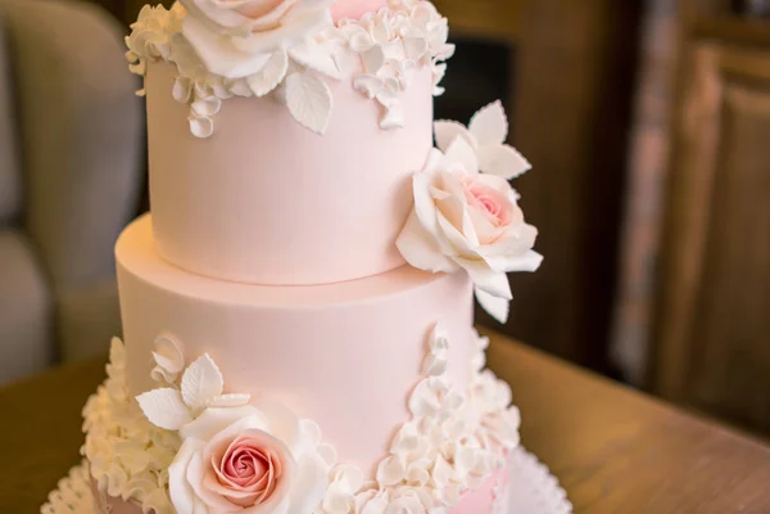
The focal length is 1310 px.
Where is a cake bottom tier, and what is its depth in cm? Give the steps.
Pixel: (300, 339)
Edge pixels: (121, 306), (467, 370)
Size in pixels = √((467 − 121)² + (370 − 306)²) = 352 px
True size ≈ 19.6 cm
Distance from the camera = focal length × true size / size in pixels = 1310 × 19.6 / 352 = 72.9 cm
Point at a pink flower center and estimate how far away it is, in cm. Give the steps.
Pixel: (248, 470)
Edge pixels: (230, 443), (268, 496)
Size in pixels = √((268 − 230)² + (496 − 443)²) = 65 px
True size ≈ 3.5 cm
Distance from the camera = focal length × true size / size in pixels = 1310 × 3.5 / 65 = 70.5 cm
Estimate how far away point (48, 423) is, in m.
0.983
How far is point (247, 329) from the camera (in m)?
0.714
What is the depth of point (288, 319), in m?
0.709
